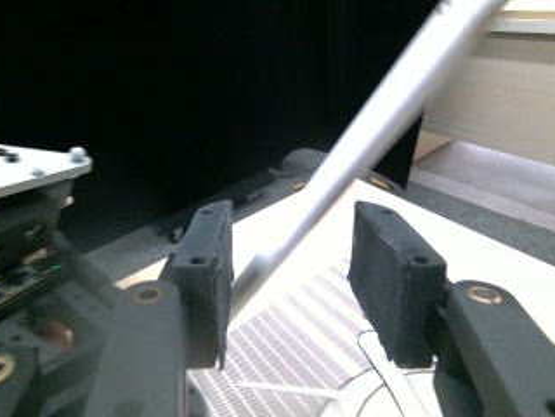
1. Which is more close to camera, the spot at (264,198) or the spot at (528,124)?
The spot at (528,124)
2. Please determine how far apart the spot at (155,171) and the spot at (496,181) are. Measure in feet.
Approximately 5.0 ft
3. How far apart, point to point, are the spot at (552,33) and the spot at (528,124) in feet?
Approximately 1.0 ft
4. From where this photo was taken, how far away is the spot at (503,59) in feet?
Approximately 4.5 ft
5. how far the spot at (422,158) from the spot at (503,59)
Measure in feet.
Approximately 2.4 ft
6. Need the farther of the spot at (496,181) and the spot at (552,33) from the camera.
The spot at (496,181)
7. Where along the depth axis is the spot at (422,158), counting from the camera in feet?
Approximately 6.7 ft
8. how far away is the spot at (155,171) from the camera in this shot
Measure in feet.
Approximately 4.4 ft
